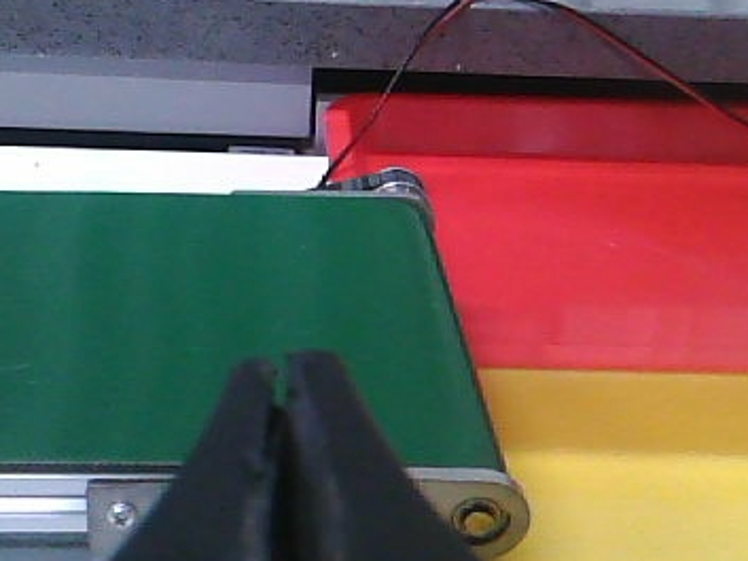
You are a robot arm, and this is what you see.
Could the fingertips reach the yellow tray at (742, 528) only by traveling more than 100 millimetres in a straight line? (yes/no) Yes.
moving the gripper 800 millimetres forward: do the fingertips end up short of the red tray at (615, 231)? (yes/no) No.
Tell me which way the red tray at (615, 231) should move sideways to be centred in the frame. Left.
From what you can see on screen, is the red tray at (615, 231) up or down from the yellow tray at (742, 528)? Up.
